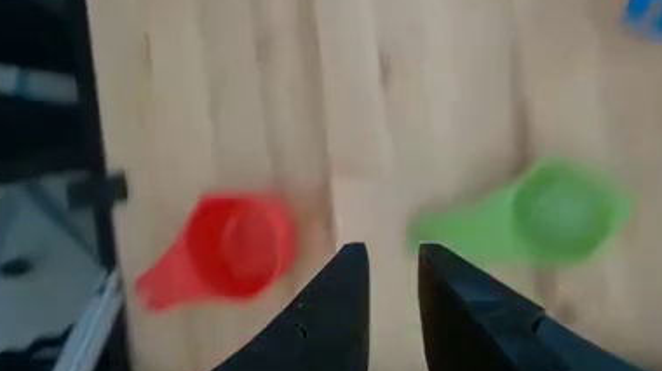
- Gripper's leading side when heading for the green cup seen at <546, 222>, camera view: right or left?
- right
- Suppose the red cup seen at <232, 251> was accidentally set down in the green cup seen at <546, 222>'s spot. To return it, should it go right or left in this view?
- left
